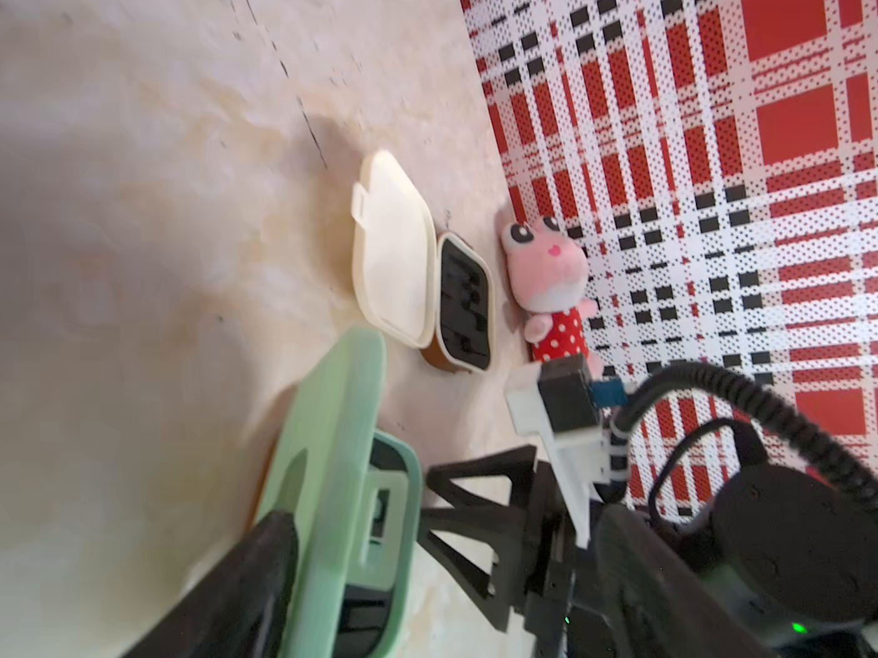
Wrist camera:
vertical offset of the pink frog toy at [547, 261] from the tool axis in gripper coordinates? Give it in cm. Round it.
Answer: down 10
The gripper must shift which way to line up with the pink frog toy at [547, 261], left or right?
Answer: right
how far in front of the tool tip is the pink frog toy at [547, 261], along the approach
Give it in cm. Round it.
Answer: 38
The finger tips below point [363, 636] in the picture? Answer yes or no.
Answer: No
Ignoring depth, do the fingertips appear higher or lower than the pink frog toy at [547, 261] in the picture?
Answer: Lower
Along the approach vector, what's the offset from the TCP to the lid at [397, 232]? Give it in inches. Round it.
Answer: 8
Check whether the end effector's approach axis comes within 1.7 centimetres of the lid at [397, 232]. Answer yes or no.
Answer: No
